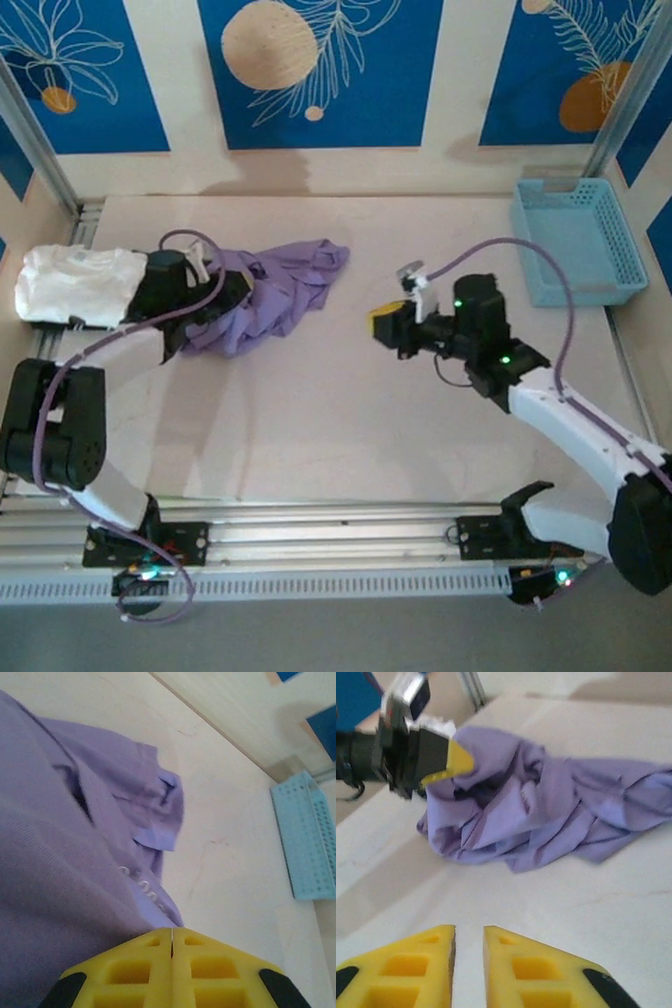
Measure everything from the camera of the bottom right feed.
* **the t-shirt @ column 544, row 805 distance (gripper tips):** 27.5 cm.
